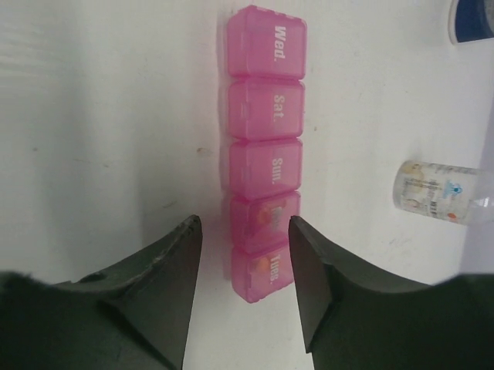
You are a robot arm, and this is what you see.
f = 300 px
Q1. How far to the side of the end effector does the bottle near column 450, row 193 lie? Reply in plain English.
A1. It comes to 6.8 inches to the right.

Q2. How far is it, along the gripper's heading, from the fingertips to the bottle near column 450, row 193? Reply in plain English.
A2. About 3.0 inches along the axis.

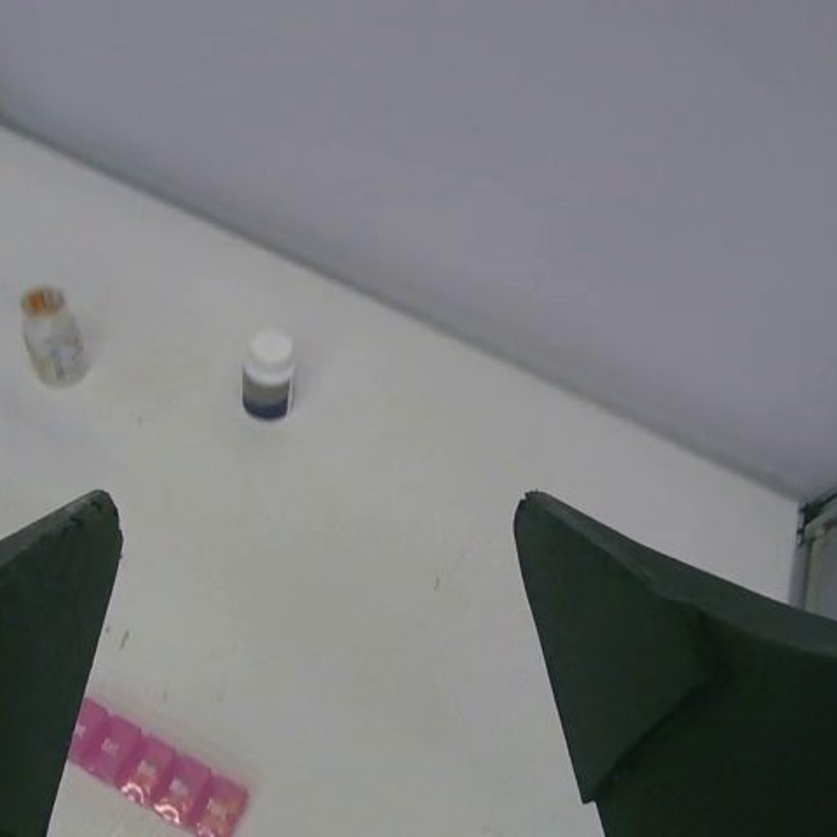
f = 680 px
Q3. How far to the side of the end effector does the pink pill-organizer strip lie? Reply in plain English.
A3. It comes to 4.9 inches to the left.

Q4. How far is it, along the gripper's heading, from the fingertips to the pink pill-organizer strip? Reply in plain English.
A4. About 1.2 inches along the axis.

